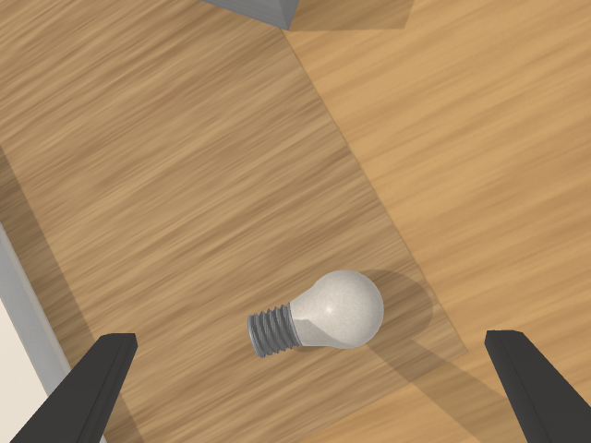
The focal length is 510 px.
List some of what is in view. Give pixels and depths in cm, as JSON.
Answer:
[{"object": "bulb", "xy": [321, 316], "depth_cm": 14.6}]

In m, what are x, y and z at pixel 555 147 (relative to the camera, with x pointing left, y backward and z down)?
(-0.081, -0.160, -0.023)

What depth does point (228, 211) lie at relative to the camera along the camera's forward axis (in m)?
0.169

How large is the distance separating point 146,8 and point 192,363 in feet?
0.392

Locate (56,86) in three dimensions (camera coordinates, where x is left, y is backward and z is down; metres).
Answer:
(0.081, -0.174, -0.046)

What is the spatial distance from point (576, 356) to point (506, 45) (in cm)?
10.1

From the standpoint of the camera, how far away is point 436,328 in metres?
0.164

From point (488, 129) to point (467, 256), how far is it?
0.041m

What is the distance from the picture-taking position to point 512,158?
161 millimetres

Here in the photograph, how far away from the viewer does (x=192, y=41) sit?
16.9 cm

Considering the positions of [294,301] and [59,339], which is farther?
[59,339]

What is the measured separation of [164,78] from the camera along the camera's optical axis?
17.0 cm

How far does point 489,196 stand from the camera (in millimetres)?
162

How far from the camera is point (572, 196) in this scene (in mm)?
160

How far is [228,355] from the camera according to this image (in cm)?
17.0

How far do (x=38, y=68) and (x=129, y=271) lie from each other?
0.076m
